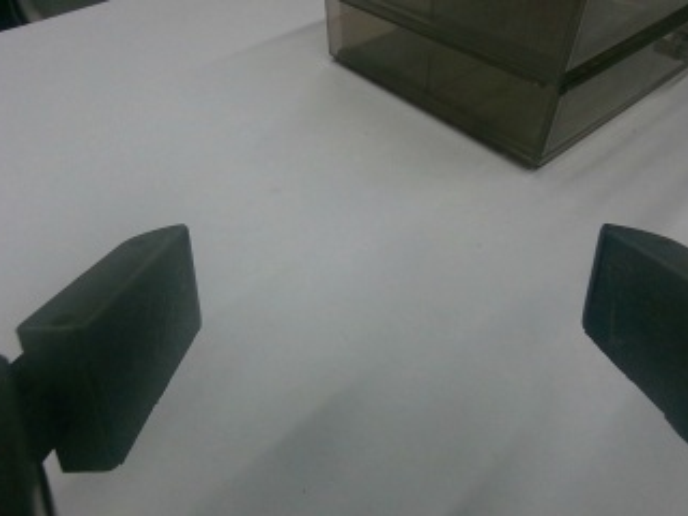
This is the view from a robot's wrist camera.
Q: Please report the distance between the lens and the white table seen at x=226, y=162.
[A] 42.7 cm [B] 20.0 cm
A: B
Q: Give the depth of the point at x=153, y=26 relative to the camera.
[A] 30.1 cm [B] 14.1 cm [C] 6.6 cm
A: A
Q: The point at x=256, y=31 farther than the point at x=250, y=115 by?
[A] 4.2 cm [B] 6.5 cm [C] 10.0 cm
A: B
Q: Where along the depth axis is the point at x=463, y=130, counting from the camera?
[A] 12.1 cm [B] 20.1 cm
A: B
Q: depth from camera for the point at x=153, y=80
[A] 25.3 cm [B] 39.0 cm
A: A
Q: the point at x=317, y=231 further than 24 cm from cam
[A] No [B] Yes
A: A
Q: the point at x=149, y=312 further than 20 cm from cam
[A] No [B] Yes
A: A
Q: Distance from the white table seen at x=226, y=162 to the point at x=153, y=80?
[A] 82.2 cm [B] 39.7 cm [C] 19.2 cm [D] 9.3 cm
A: D
